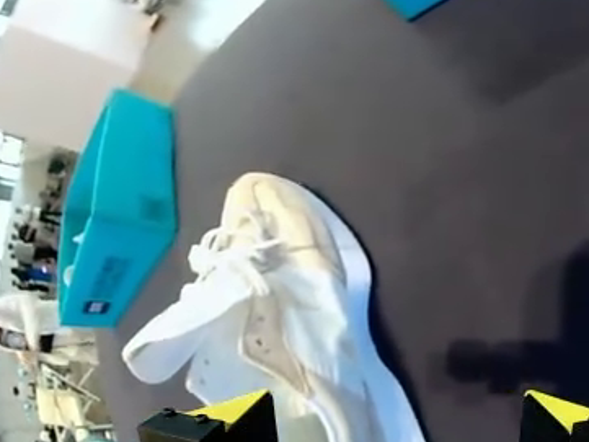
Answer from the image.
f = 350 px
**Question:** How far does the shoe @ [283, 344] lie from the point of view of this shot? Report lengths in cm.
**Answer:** That's 18 centimetres.

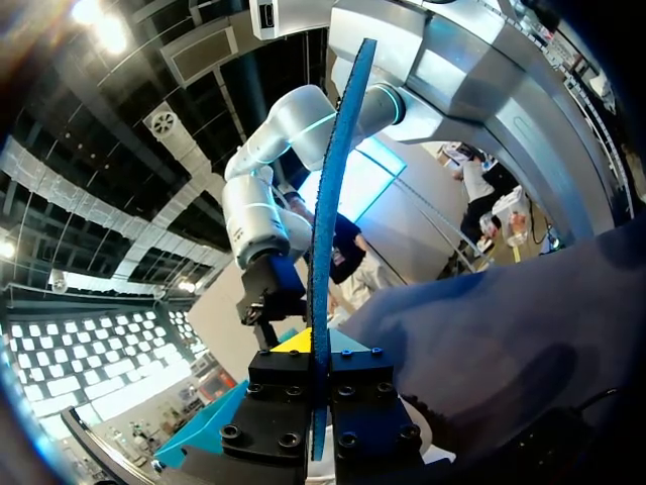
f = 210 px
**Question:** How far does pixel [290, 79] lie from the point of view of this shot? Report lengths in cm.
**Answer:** That's 412 centimetres.

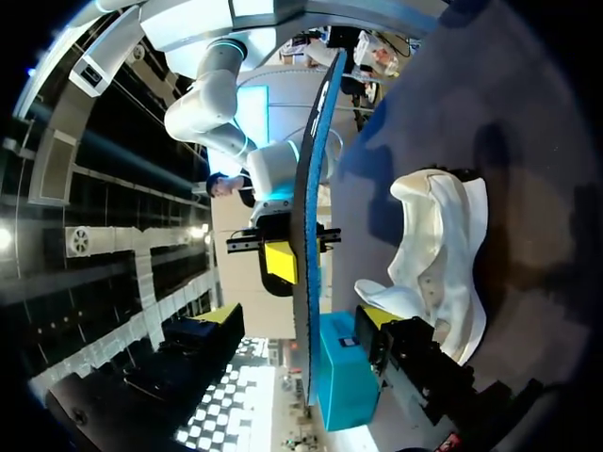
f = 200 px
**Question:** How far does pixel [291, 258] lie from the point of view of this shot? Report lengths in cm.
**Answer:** That's 14 centimetres.

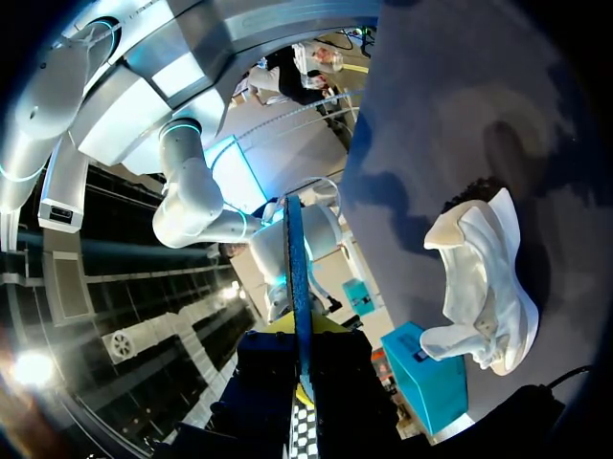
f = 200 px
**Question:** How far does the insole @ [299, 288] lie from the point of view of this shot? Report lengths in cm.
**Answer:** That's 9 centimetres.

